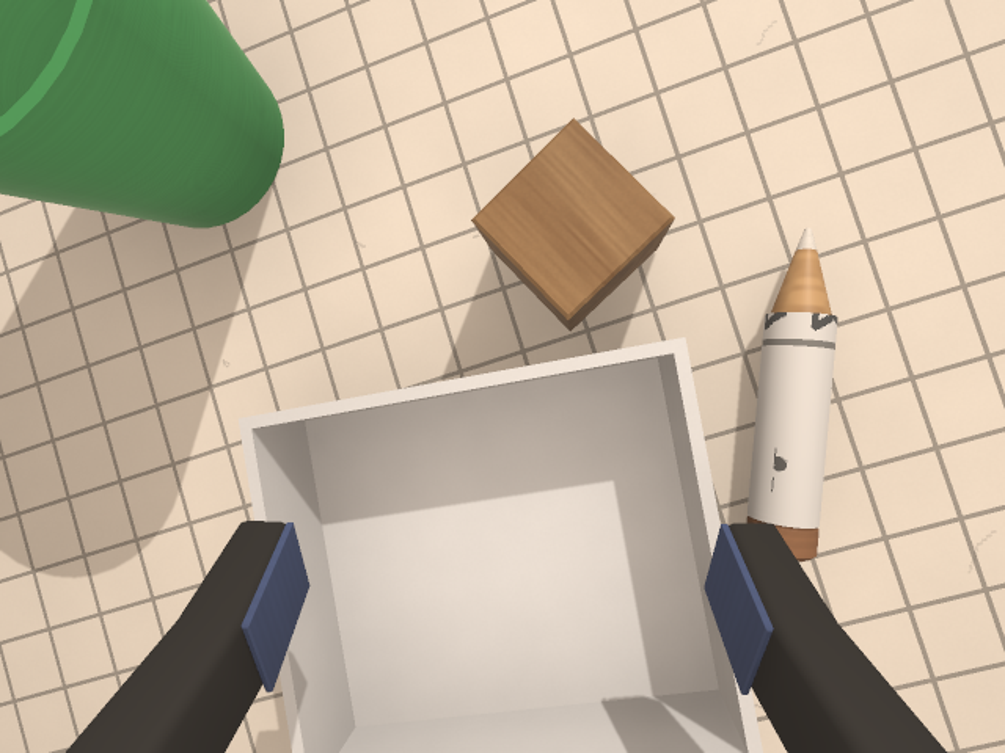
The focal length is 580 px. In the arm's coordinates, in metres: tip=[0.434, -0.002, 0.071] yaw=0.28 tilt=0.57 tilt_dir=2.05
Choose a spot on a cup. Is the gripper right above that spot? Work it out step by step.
Cup: pixel (134, 110)
Going straight down, the gripper lands at: (528, 503)
Gap right in the picture ~ -0.075 m
Gap up in the picture ~ 0.090 m
Picture right, in the arm's axes = (cos(yaw), sin(yaw)) = (cos(0.28), sin(0.28)) = (0.961, 0.276)
Picture up, in the arm's axes = (-sin(yaw), cos(yaw)) = (-0.276, 0.961)
Move = gap right * picture right + gap up * picture up = -0.075 * (0.961, 0.276) + 0.090 * (-0.276, 0.961) = (-0.097, 0.066) m
New position = tip + move = (0.434, -0.002) + (-0.097, 0.066) = (0.337, 0.064) m
Length of the move = sqrt((-0.097)**2 + 0.066**2) = 0.117 m
Lined up (within 0.02 m)? 0.117 >= 0.02, so no
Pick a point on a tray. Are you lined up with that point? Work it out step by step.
Tray: pixel (504, 563)
Going straight down, the gripper lands at: (528, 503)
Gap right in the picture ~ -0.007 m
Gap up in the picture ~ -0.017 m
Picture right, in the arm's axes = (cos(yaw), sin(yaw)) = (cos(0.28), sin(0.28)) = (0.961, 0.276)
Picture up, in the arm's axes = (-sin(yaw), cos(yaw)) = (-0.276, 0.961)
Move = gap right * picture right + gap up * picture up = -0.007 * (0.961, 0.276) + (-0.017) * (-0.276, 0.961) = (-0.002, -0.018) m
New position = tip + move = (0.434, -0.002) + (-0.002, -0.018) = (0.432, -0.020) m
Length of the move = sqrt((-0.002)**2 + (-0.018)**2) = 0.018 m
Lined up (within 0.02 m)? 0.018 < 0.02, so yes
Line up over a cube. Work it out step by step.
Cube: pixel (573, 225)
Going straight down, the gripper lands at: (528, 503)
Gap right in the picture ~ 0.013 m
Gap up in the picture ~ 0.072 m
Picture right, in the arm's axes = (cos(yaw), sin(yaw)) = (cos(0.28), sin(0.28)) = (0.961, 0.276)
Picture up, in the arm's axes = (-sin(yaw), cos(yaw)) = (-0.276, 0.961)
Move = gap right * picture right + gap up * picture up = 0.013 * (0.961, 0.276) + 0.072 * (-0.276, 0.961) = (-0.007, 0.073) m
New position = tip + move = (0.434, -0.002) + (-0.007, 0.073) = (0.427, 0.071) m
Length of the move = sqrt((-0.007)**2 + 0.073**2) = 0.073 m
Lined up to begin with (within 0.02 m)? 0.073 >= 0.02, so no
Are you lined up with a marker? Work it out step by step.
Marker: pixel (793, 405)
Going straight down, the gripper lands at: (528, 503)
Gap right in the picture ~ 0.068 m
Gap up in the picture ~ 0.029 m
Picture right, in the arm's axes = (cos(yaw), sin(yaw)) = (cos(0.28), sin(0.28)) = (0.961, 0.276)
Picture up, in the arm's axes = (-sin(yaw), cos(yaw)) = (-0.276, 0.961)
Move = gap right * picture right + gap up * picture up = 0.068 * (0.961, 0.276) + 0.029 * (-0.276, 0.961) = (0.057, 0.047) m
New position = tip + move = (0.434, -0.002) + (0.057, 0.047) = (0.491, 0.045) m
Length of the move = sqrt(0.057**2 + 0.047**2) = 0.074 m
Lined up (within 0.02 m)? 0.074 >= 0.02, so no
